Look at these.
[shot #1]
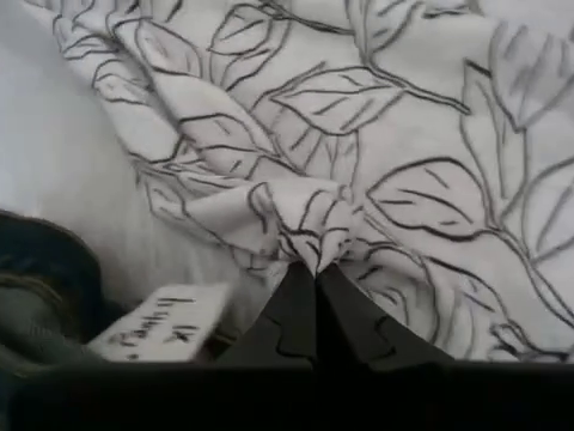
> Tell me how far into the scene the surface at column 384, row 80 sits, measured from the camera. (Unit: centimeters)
16.1 centimeters
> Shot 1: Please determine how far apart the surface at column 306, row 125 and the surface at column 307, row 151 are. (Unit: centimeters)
1.1 centimeters
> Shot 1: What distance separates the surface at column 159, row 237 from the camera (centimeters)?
17.2 centimeters
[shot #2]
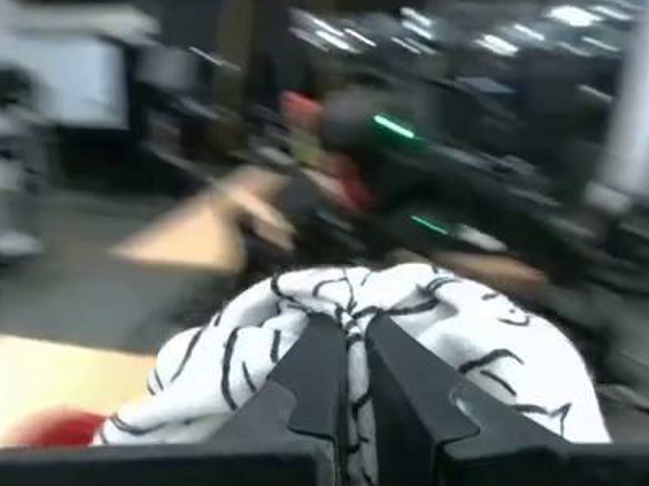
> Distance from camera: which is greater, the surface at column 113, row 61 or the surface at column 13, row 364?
the surface at column 113, row 61
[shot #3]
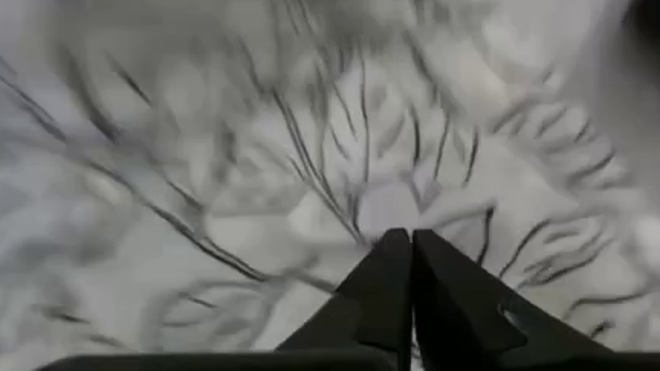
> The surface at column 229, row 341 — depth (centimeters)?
15.3 centimeters
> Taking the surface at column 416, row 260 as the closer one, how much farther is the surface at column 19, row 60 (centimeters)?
8.8 centimeters
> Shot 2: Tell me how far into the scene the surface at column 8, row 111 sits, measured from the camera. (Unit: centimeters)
323.0 centimeters
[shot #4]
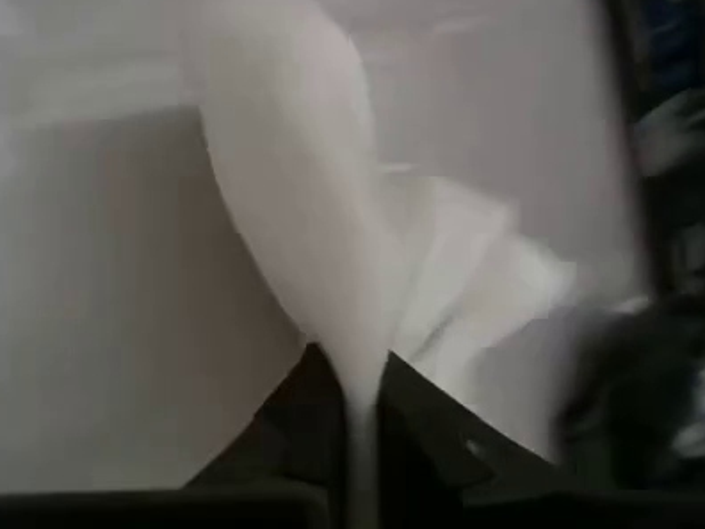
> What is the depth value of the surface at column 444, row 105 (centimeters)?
29.9 centimeters
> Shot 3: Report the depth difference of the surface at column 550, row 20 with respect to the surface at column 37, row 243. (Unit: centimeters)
2.7 centimeters
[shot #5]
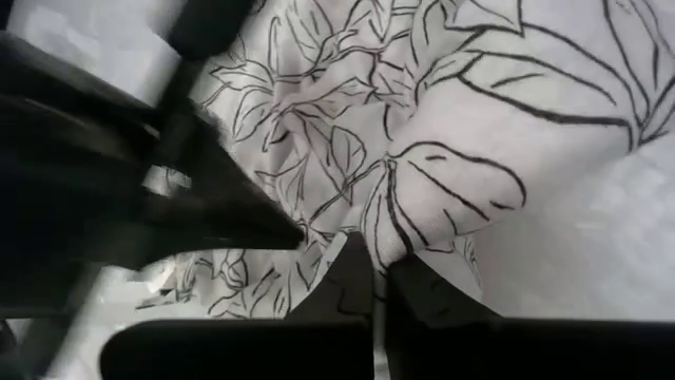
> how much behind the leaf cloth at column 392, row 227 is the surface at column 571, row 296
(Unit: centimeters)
6.1 centimeters
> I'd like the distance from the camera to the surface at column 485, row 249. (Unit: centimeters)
17.3 centimeters
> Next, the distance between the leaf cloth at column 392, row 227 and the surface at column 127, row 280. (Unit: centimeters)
30.5 centimeters
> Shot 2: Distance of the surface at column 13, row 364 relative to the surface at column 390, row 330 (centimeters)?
126.4 centimeters
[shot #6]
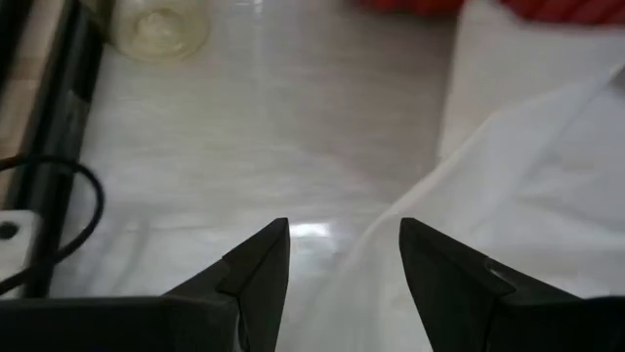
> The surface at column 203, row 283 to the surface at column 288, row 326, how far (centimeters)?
13.8 centimeters
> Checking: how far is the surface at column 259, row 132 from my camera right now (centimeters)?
22.3 centimeters
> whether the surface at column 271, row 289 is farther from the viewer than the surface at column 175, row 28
no
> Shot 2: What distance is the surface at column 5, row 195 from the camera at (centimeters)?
340.6 centimeters
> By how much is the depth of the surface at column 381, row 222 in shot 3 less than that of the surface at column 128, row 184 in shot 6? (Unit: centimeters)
2.9 centimeters
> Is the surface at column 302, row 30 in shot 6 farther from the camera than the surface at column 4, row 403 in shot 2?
no
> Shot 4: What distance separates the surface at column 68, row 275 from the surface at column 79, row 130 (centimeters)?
3.7 centimeters
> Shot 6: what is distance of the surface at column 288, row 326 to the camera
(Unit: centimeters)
18.5 centimeters
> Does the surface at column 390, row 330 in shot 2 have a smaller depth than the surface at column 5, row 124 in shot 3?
yes
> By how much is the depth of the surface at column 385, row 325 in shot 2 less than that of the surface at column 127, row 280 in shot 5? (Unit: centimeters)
20.8 centimeters
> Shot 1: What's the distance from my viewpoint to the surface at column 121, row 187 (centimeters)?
18.1 centimeters
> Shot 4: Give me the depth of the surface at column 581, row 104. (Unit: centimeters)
45.9 centimeters
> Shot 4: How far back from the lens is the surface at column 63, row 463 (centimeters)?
12.8 centimeters
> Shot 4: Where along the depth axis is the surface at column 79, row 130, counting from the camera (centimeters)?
14.0 centimeters
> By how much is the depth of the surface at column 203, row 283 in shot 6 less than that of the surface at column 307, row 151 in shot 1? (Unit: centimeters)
9.8 centimeters
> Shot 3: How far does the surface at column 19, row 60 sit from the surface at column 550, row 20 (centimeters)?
19.8 centimeters
